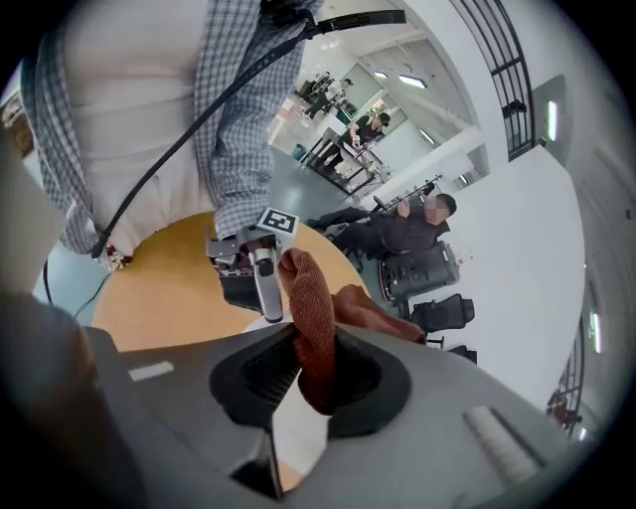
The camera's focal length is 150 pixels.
The camera's distance to the cloth at (310, 327) comes out to 0.09 metres.
The depth at the point at (411, 256) is 1.84 metres.
Comparing the point at (412, 234) and the point at (406, 298), the more distant object is the point at (406, 298).
In this photo, of the point at (423, 176) and the point at (321, 244), the more distant one is the point at (423, 176).
